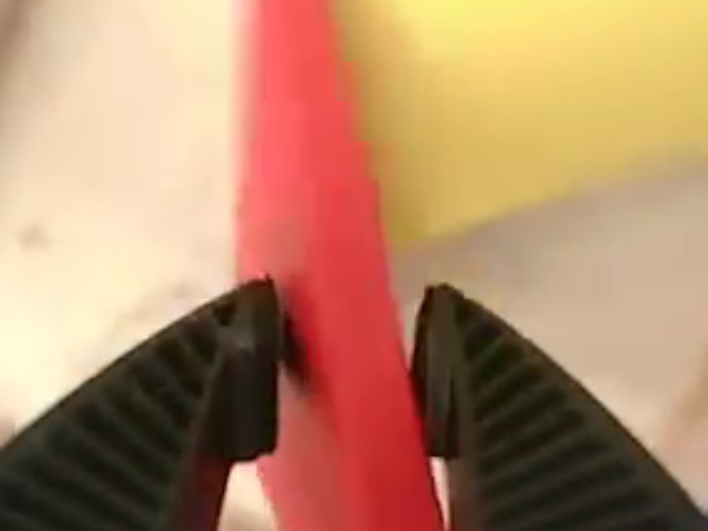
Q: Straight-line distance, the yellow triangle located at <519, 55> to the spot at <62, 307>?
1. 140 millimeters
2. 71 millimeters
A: 2
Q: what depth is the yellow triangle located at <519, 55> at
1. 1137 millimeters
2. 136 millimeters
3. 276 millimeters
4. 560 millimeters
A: 2
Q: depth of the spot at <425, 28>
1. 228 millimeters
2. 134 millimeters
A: 2
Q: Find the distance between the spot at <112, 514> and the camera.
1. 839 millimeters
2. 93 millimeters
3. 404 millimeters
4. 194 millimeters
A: 2
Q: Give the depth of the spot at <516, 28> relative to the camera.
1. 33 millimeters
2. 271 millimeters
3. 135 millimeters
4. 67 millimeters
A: 3
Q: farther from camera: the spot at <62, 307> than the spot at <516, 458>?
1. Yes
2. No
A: 1
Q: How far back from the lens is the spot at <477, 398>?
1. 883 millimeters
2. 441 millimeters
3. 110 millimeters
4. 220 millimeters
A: 3
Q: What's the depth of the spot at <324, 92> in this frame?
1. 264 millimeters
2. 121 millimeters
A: 2
